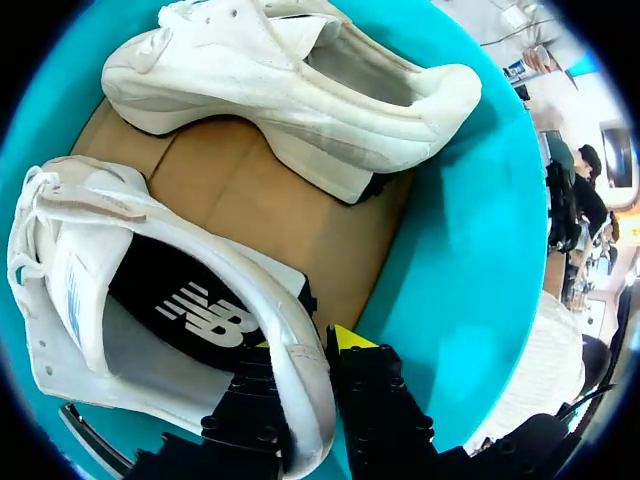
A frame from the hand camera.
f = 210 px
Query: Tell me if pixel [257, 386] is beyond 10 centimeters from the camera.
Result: No
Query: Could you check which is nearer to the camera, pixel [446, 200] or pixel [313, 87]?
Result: Pixel [313, 87]
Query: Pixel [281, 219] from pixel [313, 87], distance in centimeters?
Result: About 10.0 centimeters
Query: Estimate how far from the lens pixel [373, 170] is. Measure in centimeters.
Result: About 12.9 centimeters
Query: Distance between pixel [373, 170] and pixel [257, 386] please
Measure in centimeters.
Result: About 13.4 centimeters
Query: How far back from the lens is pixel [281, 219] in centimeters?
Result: About 15.4 centimeters
